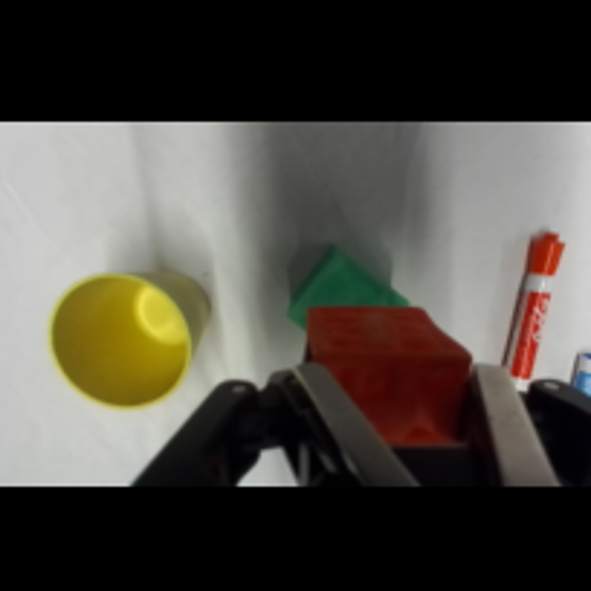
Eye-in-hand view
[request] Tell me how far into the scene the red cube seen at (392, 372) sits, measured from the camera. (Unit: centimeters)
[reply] 11.5 centimeters
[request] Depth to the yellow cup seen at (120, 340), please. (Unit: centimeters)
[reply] 25.0 centimeters
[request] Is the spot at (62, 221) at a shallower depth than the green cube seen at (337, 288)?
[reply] no
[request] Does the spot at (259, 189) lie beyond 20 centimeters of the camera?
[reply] yes
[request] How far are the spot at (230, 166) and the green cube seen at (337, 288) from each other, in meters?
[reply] 0.121 meters
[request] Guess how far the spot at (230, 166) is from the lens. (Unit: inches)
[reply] 10.1 inches
